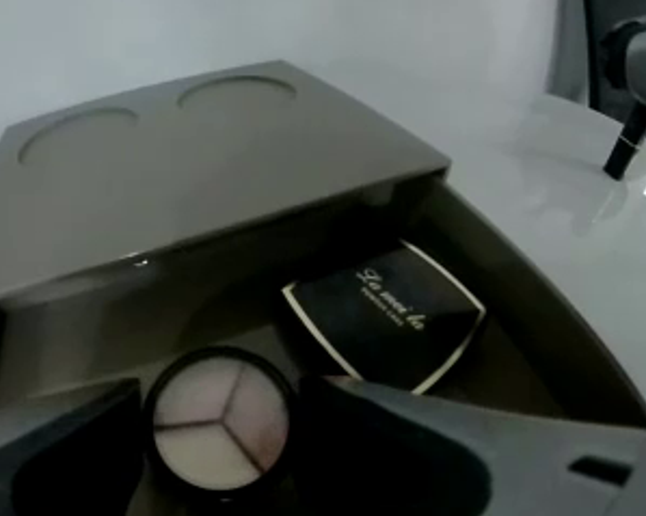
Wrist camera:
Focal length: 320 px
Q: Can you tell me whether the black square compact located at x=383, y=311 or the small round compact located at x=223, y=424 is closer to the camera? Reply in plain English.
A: Of the black square compact located at x=383, y=311 and the small round compact located at x=223, y=424, the shallower in depth is the small round compact.
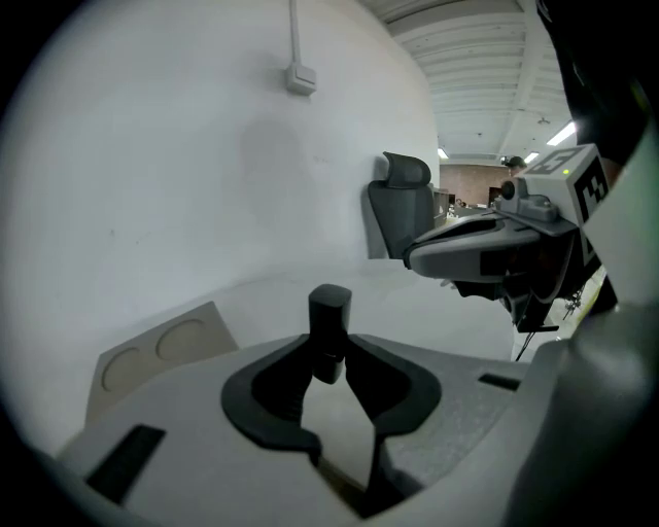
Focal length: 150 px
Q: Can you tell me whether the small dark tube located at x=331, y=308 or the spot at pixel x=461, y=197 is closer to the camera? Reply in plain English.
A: Of the small dark tube located at x=331, y=308 and the spot at pixel x=461, y=197, the shallower in depth is the small dark tube located at x=331, y=308.
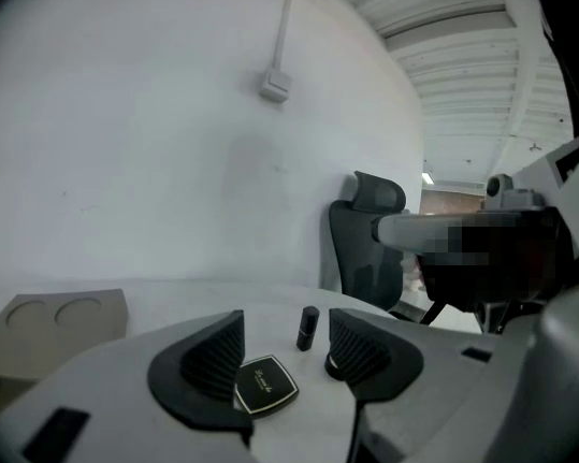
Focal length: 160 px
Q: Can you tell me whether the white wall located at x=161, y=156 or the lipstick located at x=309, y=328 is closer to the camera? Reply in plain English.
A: Of the white wall located at x=161, y=156 and the lipstick located at x=309, y=328, the shallower in depth is the lipstick.
